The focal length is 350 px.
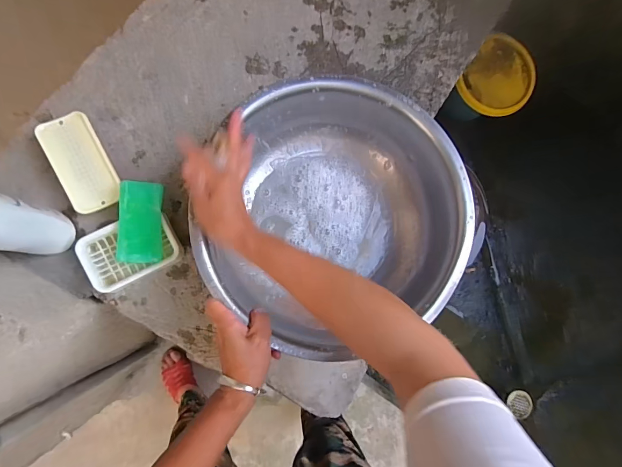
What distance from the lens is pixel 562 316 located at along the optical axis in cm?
148.8

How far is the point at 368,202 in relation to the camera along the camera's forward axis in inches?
22.13

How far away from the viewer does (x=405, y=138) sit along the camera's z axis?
52.3cm

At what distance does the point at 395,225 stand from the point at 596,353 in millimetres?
1495

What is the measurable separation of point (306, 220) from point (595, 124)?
60.21 inches

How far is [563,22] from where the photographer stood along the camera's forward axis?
129.7 cm

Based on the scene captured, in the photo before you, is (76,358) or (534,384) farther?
(534,384)

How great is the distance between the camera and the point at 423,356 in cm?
29.5

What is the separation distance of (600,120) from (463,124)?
54.4 cm

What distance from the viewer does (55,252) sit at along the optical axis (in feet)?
1.497

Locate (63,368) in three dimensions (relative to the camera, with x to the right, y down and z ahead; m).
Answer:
(-0.385, 0.211, 0.559)

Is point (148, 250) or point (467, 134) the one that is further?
point (467, 134)

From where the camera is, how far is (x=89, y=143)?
19.01 inches

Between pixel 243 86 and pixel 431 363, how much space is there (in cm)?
47.9

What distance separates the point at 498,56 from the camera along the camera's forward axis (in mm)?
1307

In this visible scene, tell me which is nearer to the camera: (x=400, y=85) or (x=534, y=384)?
(x=400, y=85)

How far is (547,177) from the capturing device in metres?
1.483

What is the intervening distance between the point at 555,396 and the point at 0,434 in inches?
71.56

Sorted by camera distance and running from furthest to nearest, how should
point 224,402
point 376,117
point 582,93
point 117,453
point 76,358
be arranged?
point 582,93 > point 117,453 > point 76,358 > point 376,117 > point 224,402

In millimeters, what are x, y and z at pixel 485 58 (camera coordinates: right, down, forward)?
(649, -650, 1306)

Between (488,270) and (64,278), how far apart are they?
4.823 feet

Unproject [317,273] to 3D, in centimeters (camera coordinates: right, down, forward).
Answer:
(0.7, 4.0, 36.4)

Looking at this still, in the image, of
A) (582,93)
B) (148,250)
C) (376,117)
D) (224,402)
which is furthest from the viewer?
(582,93)
